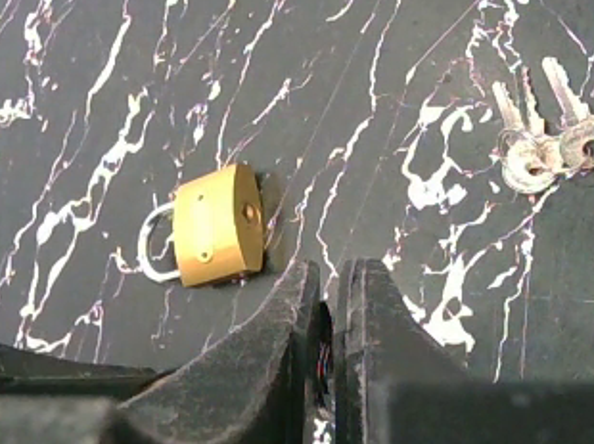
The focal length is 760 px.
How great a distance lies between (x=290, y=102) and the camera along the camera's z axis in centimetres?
33.3

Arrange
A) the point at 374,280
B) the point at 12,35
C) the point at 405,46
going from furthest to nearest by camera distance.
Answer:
the point at 12,35
the point at 405,46
the point at 374,280

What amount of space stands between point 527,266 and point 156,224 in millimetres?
198

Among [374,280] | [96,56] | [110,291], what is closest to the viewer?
[374,280]

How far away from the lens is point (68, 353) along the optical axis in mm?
418

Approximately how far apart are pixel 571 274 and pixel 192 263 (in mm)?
166

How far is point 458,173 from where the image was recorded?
27.2 centimetres

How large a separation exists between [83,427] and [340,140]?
27.9cm

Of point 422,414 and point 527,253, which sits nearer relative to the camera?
point 422,414

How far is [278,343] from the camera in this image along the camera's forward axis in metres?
0.099

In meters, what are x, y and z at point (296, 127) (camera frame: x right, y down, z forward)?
(0.000, -0.041, 0.328)

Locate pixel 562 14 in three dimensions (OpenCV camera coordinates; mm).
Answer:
(92, -72, 252)

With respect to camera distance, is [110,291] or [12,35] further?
[12,35]

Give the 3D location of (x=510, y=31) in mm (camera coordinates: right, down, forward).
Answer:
(77, -69, 264)

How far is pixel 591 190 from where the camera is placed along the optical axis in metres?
0.238

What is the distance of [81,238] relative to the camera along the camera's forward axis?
1.387ft

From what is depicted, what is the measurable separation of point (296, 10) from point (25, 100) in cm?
22.3

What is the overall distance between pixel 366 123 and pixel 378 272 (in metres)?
0.177

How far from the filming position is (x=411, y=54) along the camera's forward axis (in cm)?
29.2

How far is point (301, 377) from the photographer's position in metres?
0.102

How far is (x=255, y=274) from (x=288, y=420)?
0.814 feet

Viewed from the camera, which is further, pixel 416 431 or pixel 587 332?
pixel 587 332

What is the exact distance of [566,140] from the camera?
0.795 feet
